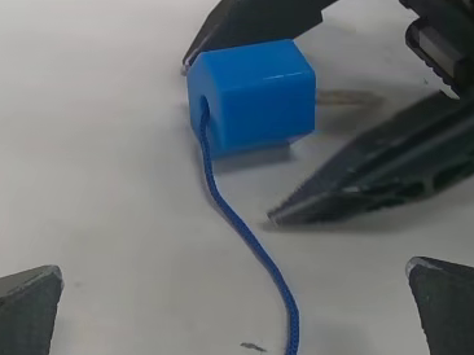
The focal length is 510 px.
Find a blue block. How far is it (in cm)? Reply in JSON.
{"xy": [258, 90], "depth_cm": 14.1}
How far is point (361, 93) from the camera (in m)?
0.180
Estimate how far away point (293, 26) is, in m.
0.170
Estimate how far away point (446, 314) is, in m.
0.088
